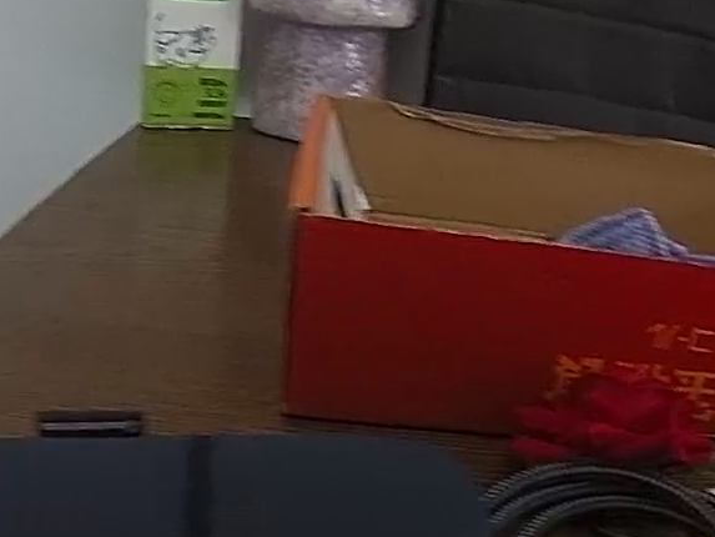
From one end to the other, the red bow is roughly 5.5 cm.
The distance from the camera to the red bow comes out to 27.1 cm.
